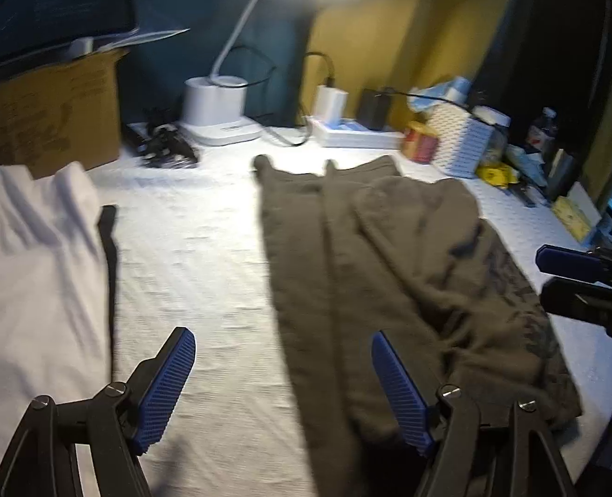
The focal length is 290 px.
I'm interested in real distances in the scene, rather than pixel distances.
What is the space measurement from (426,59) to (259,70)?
1.030ft

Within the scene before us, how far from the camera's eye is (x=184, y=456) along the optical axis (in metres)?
0.102

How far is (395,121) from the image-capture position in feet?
1.613

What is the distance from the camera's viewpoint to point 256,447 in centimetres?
11.6

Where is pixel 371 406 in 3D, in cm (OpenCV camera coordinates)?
(3.7, 8.4, 13.4)

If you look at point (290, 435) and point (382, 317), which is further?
point (382, 317)

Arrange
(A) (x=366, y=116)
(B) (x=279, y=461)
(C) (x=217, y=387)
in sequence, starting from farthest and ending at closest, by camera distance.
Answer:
1. (A) (x=366, y=116)
2. (C) (x=217, y=387)
3. (B) (x=279, y=461)

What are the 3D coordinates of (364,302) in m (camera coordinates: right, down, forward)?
(0.040, 0.036, 0.187)

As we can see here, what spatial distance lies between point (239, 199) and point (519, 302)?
1.003ft

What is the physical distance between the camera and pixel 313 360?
6.15 inches

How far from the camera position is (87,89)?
178 mm

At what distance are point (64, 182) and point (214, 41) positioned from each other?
0.898 ft

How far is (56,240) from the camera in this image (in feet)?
0.462

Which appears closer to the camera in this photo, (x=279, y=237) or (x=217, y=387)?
(x=217, y=387)

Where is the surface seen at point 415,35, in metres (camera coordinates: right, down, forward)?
(0.197, -0.367, 0.364)

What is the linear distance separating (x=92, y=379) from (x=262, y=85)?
16.78 inches

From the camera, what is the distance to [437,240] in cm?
25.4

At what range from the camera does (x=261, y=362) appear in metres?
0.153

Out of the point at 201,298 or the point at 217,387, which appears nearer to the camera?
the point at 217,387

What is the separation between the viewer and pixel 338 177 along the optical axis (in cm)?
31.1

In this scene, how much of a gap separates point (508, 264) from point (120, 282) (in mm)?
370

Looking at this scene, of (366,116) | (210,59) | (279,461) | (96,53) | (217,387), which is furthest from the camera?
(366,116)

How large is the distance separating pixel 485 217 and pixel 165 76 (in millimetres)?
505
